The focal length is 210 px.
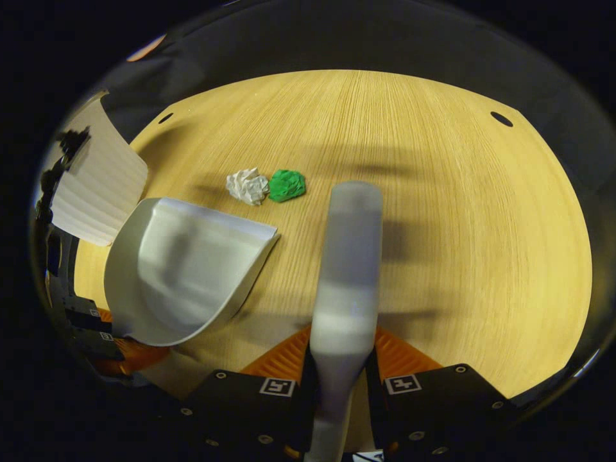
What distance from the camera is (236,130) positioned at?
0.842 feet

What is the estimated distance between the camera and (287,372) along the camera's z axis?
0.08 m

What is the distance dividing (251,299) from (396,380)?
0.13 meters

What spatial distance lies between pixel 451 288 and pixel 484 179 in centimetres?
14.4

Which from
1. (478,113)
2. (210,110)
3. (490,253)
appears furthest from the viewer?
(210,110)

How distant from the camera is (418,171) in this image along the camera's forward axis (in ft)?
0.57

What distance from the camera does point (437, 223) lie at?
5.89 inches

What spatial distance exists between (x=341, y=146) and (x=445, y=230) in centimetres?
14.3

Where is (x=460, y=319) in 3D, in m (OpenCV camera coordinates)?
(0.119, 0.081, 0.115)

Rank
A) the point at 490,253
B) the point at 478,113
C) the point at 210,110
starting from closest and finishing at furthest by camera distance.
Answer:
the point at 490,253 → the point at 478,113 → the point at 210,110

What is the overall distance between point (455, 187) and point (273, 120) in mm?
248

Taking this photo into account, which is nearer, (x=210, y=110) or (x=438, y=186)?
(x=438, y=186)

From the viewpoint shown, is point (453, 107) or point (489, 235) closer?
point (489, 235)

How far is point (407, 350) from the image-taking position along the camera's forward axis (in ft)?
0.29

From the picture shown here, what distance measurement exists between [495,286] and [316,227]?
17.3 cm

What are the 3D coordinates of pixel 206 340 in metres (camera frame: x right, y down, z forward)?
(-0.097, 0.112, 0.147)

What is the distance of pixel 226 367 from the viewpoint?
0.444ft

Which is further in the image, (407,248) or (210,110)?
(210,110)

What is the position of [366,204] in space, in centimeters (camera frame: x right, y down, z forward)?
(3.5, -1.9, 12.0)

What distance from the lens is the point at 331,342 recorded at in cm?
9.5

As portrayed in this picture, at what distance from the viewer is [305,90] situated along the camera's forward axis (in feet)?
0.92

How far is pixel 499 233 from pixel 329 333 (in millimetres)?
184

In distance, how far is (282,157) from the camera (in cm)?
20.9
